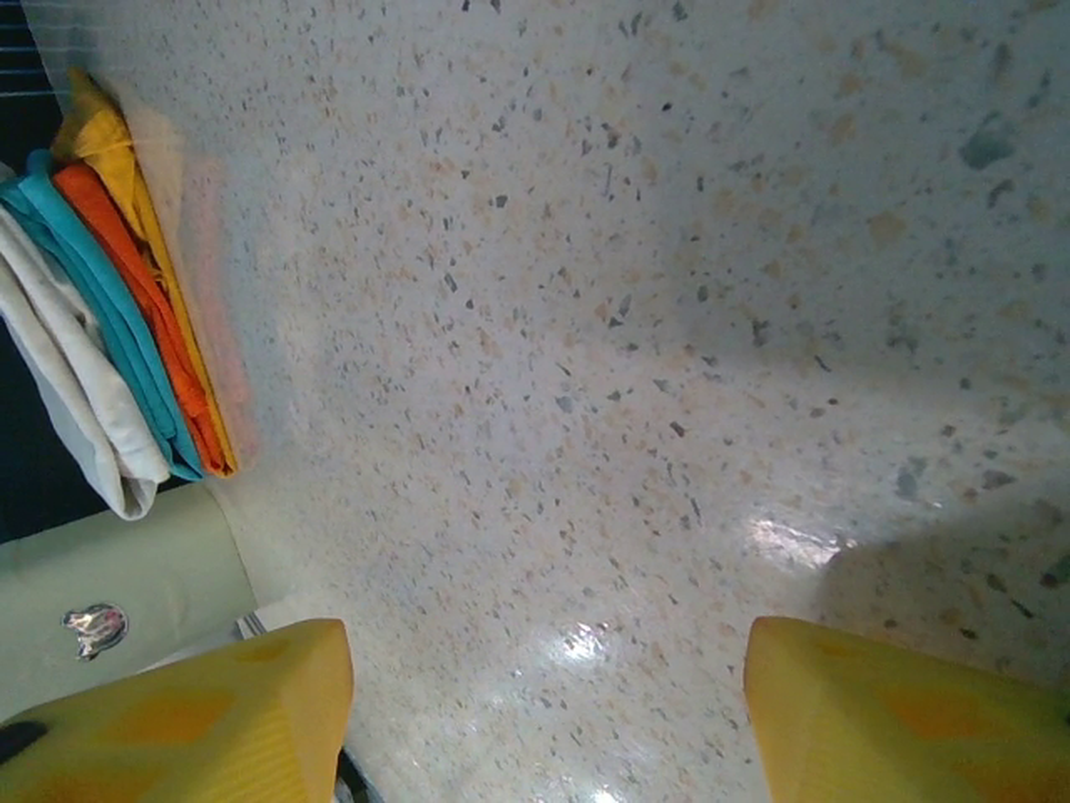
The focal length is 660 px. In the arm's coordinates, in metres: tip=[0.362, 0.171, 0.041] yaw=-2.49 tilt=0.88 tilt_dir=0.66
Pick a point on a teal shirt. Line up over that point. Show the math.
Teal shirt: pixel (101, 301)
Where the gripper would land: (688, 559)
Offset right in the image: about -0.383 m
Offset up in the image: about -0.035 m, ignoring height (the point only appears above the landing spot because of the viewpoint)
Image right, in the arm's axes = (cos(yaw), sin(yaw)) = (cos(-2.49), sin(-2.49)) = (-0.795, -0.606)
Image up, in the arm's axes = (-sin(yaw), cos(yaw)) = (0.606, -0.795)
Move = offset right * image right + offset up * image up = -0.383 * (-0.795, -0.606) + (-0.035) * (0.606, -0.795) = (0.283, 0.260) m
New position = tip + move = (0.362, 0.171) + (0.283, 0.260) = (0.645, 0.431) m
Distance to move = sqrt(0.283^2 + 0.260^2) = 0.384 m
Lined up before the move (within 0.02 m)? 0.384 >= 0.02, so no
